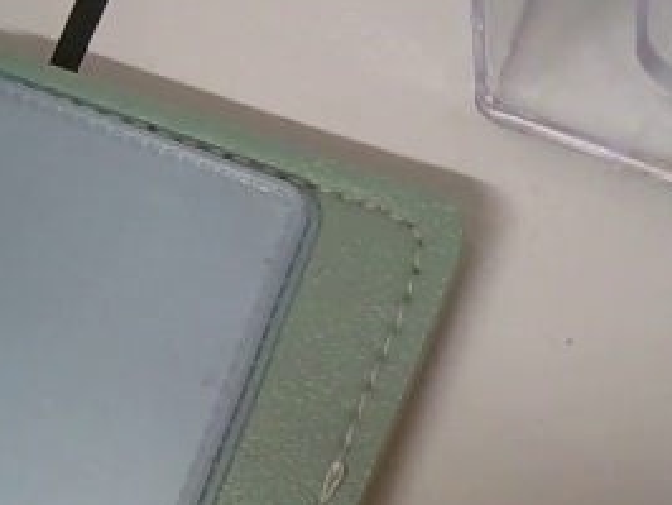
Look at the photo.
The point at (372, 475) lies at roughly 9 centimeters from the camera.
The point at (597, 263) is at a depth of 9 centimeters.
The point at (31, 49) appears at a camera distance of 12 centimeters.
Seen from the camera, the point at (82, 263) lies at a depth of 10 centimeters.
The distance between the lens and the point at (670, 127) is 10 centimeters.
